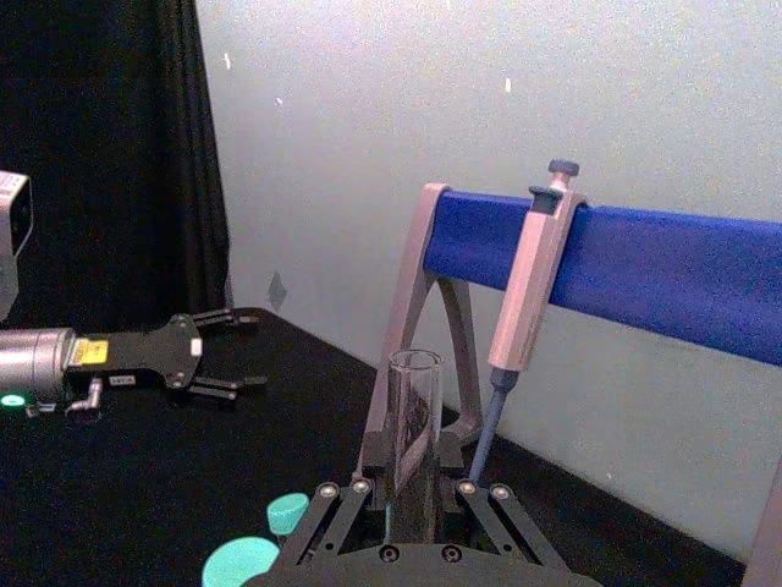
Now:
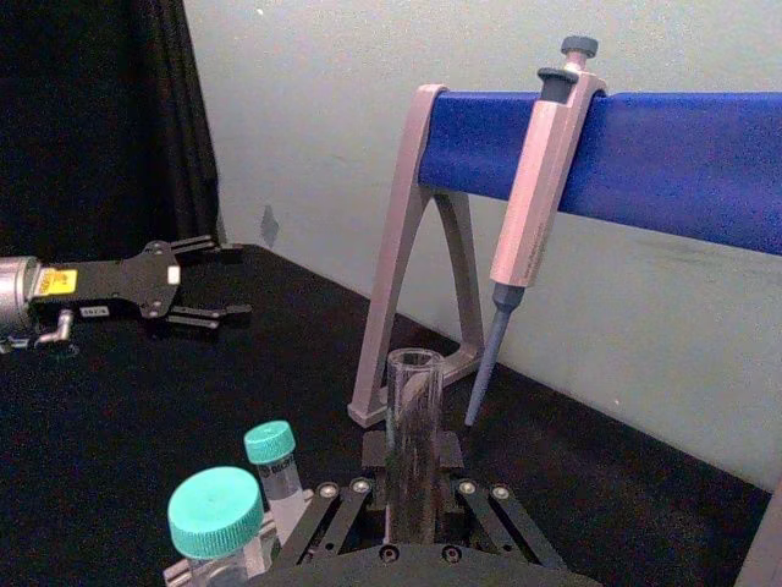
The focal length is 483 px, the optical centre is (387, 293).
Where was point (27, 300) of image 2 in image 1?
[62, 369]
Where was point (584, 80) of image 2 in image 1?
[568, 196]
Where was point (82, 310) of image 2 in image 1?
[111, 378]
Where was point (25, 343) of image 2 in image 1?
[52, 407]
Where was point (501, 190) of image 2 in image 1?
[498, 281]
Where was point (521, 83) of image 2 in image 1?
[515, 181]
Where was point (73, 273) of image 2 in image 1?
[105, 344]
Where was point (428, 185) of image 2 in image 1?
[432, 271]
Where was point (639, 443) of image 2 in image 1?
[631, 517]
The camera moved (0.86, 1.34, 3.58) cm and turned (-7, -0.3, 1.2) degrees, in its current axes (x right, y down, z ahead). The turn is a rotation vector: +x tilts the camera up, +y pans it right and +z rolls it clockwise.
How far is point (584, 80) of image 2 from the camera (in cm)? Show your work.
Match in image 1: (568, 196)
Lens distortion: small
Without the rotation = (568, 196) rotated by (7, 0.3, -1.2) degrees = (574, 128)
Disparity in y = 128 − 80 = 48 px
Pixels from centre = 128 − 293 = -165 px
Depth = (focal length × move down − pixels from centre × move ahead) / disparity = (483 × 1.34 − (-165) × 3.58) / 48 = (647.22 − (-590.7)) / 48 = 1237.92 / 48 = 25.8 cm
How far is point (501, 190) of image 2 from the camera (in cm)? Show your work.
Match in image 1: (498, 281)
Lens distortion: small
Without the rotation = (498, 281) rotated by (7, 0.3, -1.2) degrees = (501, 219)
Disparity in y = 219 − 190 = 29 px
Pixels from centre = 219 − 293 = -74 px
Depth = (focal length × move down − pixels from centre × move ahead) / disparity = (483 × 1.34 − (-74) × 3.58) / 29 = (647.22 − (-264.92)) / 29 = 912.14 / 29 = 31.5 cm
